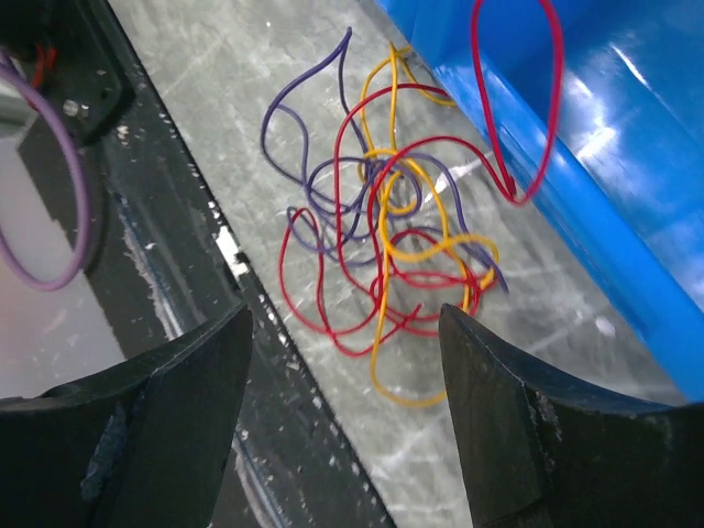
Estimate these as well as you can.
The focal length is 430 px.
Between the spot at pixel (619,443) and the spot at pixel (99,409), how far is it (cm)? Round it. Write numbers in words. Seven centimetres.
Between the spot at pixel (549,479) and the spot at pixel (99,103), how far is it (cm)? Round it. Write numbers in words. Thirty-one centimetres.
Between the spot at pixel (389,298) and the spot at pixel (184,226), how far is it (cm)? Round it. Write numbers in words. Thirteen centimetres.
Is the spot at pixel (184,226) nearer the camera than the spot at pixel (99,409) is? No.
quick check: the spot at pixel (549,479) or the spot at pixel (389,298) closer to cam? The spot at pixel (549,479).
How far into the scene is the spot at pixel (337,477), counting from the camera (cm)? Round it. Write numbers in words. Twenty-three centimetres.
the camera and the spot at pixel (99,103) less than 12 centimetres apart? No.
